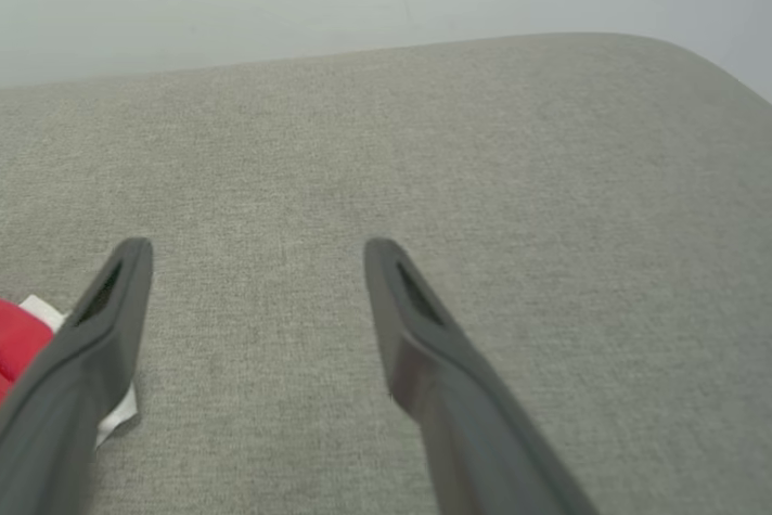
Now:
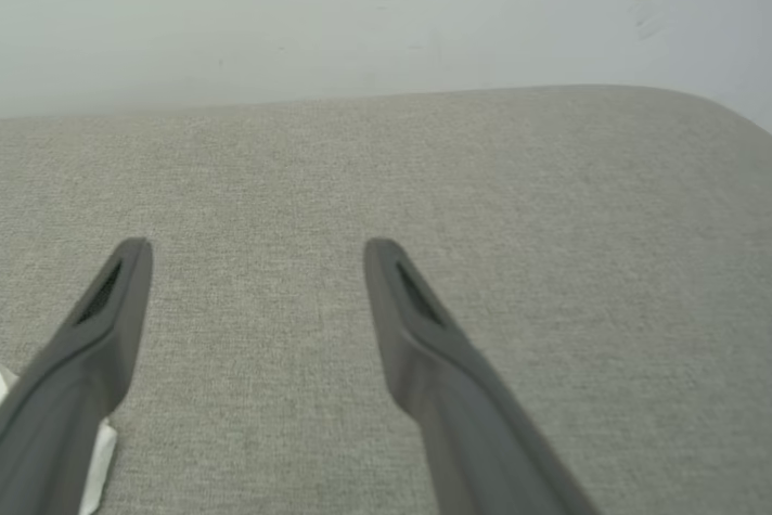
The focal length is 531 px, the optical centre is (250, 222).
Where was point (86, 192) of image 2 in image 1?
[55, 152]
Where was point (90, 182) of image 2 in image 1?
[59, 143]
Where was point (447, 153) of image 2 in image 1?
[409, 99]
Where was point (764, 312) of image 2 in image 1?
[712, 229]
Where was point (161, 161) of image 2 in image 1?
[129, 120]
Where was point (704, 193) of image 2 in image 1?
[657, 125]
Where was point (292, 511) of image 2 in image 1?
[255, 426]
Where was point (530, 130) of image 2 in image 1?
[491, 75]
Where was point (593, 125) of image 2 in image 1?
[552, 68]
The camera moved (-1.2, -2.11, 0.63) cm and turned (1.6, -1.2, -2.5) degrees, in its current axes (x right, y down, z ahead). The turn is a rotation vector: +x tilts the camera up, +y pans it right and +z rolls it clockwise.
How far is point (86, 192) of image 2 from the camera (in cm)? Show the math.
In image 1: (55, 152)
Lens distortion: small
With the camera's turn undone = (55, 152) rotated by (-1.6, 1.2, 2.5) degrees = (71, 159)
Disparity in y = 159 - 192 = -33 px
Pixels from centre = 159 - 222 = -63 px
Depth = (focal length * move down - pixels from centre * move ahead) / disparity = (531 * (-2.11) - (-63) * 0.63) / (-33) = (-1120.41 - (-39.69)) / (-33) = -1080.72 / (-33) = 32.7 cm
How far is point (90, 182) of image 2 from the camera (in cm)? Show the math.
In image 1: (59, 143)
Lens distortion: small
With the camera's turn undone = (59, 143) rotated by (-1.6, 1.2, 2.5) degrees = (75, 151)
Disparity in y = 151 - 182 = -31 px
Pixels from centre = 151 - 222 = -71 px
Depth = (focal length * move down - pixels from centre * move ahead) / disparity = (531 * (-2.11) - (-71) * 0.63) / (-31) = (-1120.41 - (-44.73)) / (-31) = -1075.68 / (-31) = 34.7 cm
